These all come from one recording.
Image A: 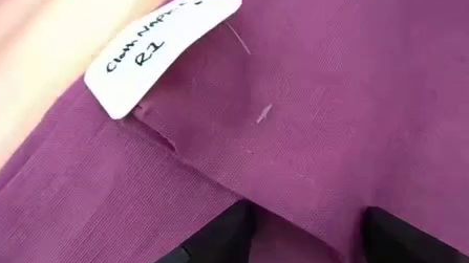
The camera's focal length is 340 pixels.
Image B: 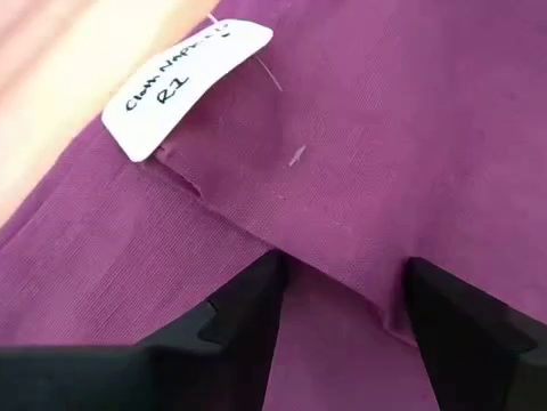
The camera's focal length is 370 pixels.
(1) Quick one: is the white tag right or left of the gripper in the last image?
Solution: Left
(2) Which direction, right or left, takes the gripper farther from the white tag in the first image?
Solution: Right
